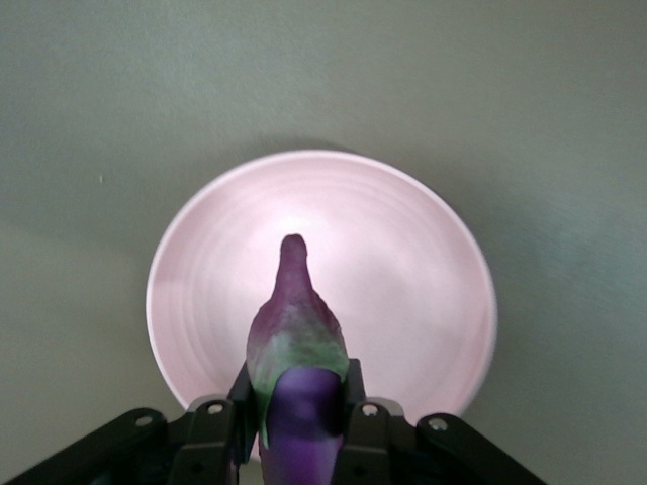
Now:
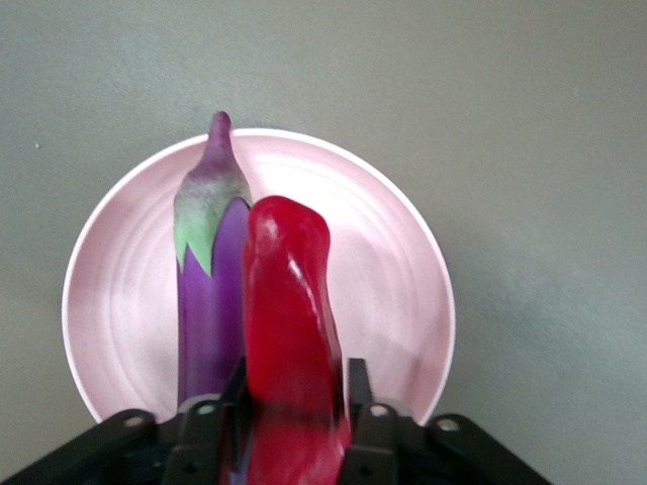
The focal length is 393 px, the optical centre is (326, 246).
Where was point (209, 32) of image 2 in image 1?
[245, 55]
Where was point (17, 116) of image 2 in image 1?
[85, 153]
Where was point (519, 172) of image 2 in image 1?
[551, 159]
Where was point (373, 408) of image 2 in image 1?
on the gripper
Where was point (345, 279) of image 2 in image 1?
[389, 273]
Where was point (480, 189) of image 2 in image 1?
[514, 179]
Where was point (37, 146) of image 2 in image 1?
[105, 177]
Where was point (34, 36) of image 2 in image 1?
[90, 79]
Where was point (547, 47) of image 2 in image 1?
[579, 31]
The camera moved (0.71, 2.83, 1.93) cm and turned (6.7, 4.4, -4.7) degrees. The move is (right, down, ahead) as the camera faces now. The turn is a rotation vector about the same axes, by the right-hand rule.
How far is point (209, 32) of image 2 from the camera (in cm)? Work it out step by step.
In image 1: (245, 55)
Lens distortion: small
With the camera's turn undone = (245, 55) rotated by (-6.7, -4.4, 4.7) degrees = (231, 99)
Disparity in y = 99 - 32 = 67 px
Pixels from centre = 99 - 246 = -147 px
Depth = (focal length × move down - pixels from centre × move ahead) / disparity = (393 × 2.83 - (-147) × 1.93) / 67 = (1112.19 - (-283.71)) / 67 = 1395.9 / 67 = 20.8 cm
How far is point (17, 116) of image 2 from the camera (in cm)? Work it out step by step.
In image 1: (85, 153)
Lens distortion: small
With the camera's turn undone = (85, 153) rotated by (-6.7, -4.4, 4.7) degrees = (55, 176)
Disparity in y = 176 - 116 = 60 px
Pixels from centre = 176 - 246 = -70 px
Depth = (focal length × move down - pixels from centre × move ahead) / disparity = (393 × 2.83 - (-70) × 1.93) / 60 = (1112.19 - (-135.1)) / 60 = 1247.29 / 60 = 20.8 cm
